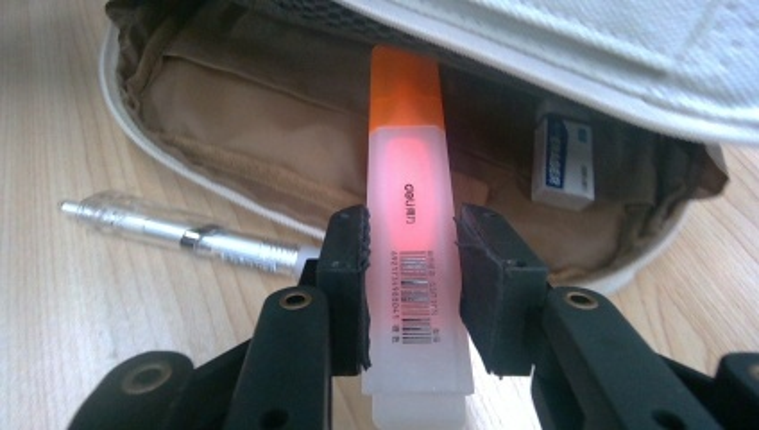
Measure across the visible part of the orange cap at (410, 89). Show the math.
True size ≈ 2.0 cm
Endpoints: (369, 89), (441, 89)
Apparent size = 441 - 369 = 72 px
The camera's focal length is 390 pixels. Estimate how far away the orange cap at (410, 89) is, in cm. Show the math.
Distance = focal length * true size / apparent size = 390 * 2.0 / 72 = 10.8 cm
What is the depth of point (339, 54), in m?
0.16
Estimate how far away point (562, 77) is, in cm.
8.5
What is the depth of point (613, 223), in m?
0.14
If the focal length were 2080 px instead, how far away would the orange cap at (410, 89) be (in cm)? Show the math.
Distance = focal length * true size / apparent size = 2080 * 2.0 / 72 = 57.8 cm
